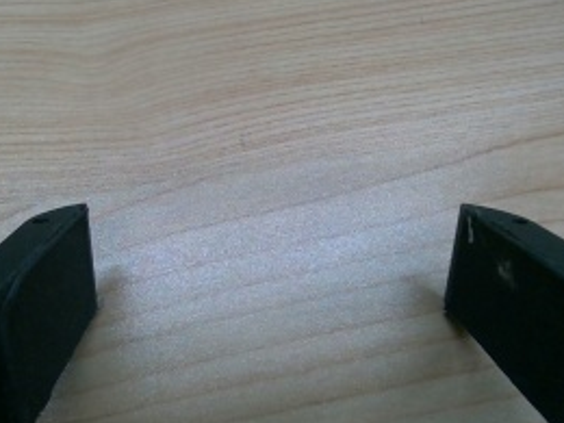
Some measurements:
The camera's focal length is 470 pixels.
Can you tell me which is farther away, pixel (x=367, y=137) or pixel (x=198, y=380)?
Pixel (x=367, y=137)
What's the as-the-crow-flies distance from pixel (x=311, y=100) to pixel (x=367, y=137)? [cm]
1.9 cm
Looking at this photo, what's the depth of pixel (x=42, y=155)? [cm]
11.7 cm
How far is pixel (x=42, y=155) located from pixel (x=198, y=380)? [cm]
7.0 cm
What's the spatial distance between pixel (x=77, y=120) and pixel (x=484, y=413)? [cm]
11.9 cm
